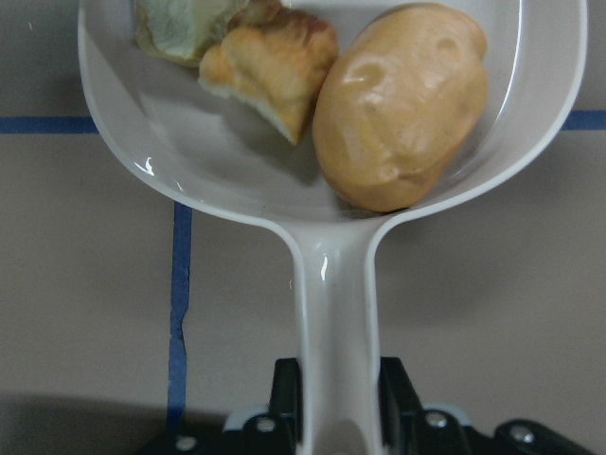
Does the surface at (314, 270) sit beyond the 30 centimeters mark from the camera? Nope
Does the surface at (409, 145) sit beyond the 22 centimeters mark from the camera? Nope
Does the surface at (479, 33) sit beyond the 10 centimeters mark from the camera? Yep
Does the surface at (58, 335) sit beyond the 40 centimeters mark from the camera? Nope
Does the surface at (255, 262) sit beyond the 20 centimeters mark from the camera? Yep
